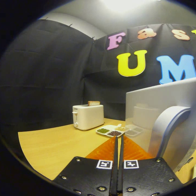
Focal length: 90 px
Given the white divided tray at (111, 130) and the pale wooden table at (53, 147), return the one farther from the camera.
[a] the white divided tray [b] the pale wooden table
a
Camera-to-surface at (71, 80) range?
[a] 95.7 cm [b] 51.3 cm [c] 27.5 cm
a
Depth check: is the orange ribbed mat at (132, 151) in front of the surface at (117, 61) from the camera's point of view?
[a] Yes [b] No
a
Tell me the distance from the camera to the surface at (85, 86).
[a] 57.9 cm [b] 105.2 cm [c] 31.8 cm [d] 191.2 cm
b
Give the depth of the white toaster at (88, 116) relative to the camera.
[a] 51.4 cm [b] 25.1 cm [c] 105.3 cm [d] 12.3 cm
a
